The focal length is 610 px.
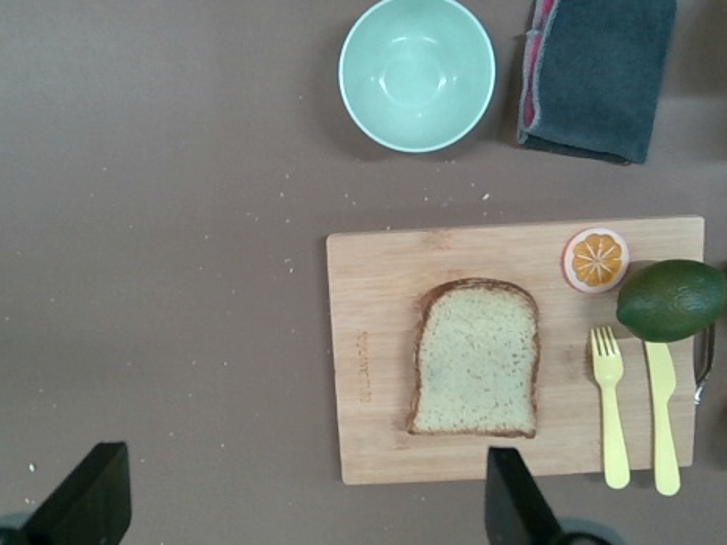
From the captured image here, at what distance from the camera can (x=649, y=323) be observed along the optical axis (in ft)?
1.603

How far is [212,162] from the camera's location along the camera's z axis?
524 mm

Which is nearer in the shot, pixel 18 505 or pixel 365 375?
pixel 365 375

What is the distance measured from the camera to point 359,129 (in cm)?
51.8

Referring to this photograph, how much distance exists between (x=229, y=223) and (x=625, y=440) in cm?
41.4

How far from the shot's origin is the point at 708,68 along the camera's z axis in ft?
1.665

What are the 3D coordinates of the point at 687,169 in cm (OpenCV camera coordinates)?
(28.2, -9.0, 52.7)

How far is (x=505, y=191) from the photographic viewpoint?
20.94 inches

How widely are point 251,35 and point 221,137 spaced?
90 millimetres

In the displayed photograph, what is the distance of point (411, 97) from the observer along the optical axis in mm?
498

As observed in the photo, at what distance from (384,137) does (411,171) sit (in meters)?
0.057

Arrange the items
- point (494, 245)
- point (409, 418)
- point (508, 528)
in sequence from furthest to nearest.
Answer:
point (409, 418) > point (494, 245) > point (508, 528)

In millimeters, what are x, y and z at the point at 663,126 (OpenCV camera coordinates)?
(259, -127, 518)

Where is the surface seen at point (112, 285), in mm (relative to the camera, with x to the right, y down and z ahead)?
(-229, 12, 549)

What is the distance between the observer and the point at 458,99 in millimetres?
485

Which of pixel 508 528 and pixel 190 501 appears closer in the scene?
pixel 508 528

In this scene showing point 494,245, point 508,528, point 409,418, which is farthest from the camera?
point 409,418

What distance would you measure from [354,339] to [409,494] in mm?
171

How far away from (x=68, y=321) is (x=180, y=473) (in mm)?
181

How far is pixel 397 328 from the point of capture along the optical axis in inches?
21.48

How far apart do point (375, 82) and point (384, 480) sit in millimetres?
362

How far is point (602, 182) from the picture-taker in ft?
1.737
